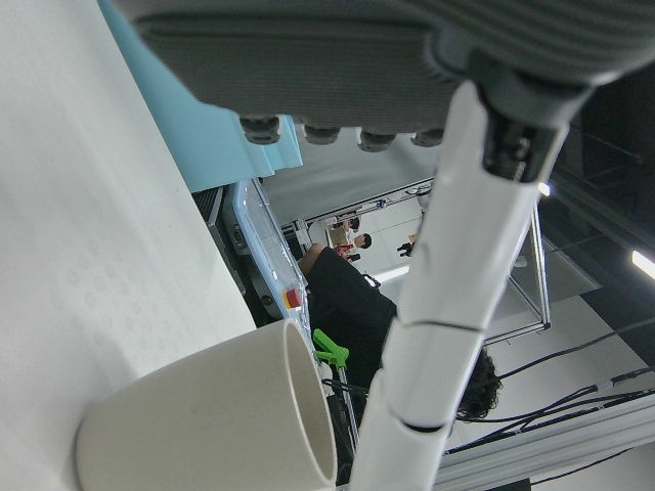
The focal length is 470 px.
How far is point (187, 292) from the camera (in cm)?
39.8
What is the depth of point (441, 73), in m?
0.080
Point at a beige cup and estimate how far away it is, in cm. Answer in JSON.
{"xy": [230, 418], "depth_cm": 19.0}
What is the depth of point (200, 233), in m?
0.479
